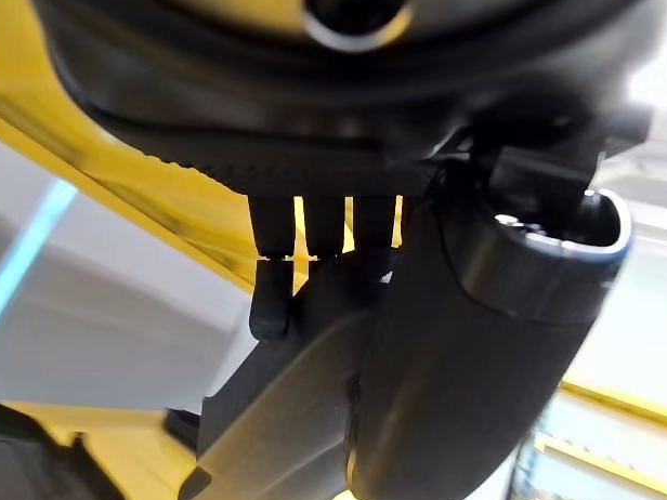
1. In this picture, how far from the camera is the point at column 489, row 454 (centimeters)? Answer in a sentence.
Looking through the camera, the point at column 489, row 454 is about 7.6 centimeters away.
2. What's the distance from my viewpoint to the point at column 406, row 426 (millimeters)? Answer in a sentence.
Looking through the camera, the point at column 406, row 426 is about 78 millimeters away.
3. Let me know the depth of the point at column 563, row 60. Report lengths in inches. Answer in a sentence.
The range from the camera to the point at column 563, row 60 is 1.9 inches.
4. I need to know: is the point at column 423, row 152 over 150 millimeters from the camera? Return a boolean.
False
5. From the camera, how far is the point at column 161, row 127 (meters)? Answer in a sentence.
The camera sees the point at column 161, row 127 at a depth of 0.063 meters.
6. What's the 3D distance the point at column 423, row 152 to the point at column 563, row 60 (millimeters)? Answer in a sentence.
As the crow flies, the point at column 423, row 152 to the point at column 563, row 60 is 24 millimeters.
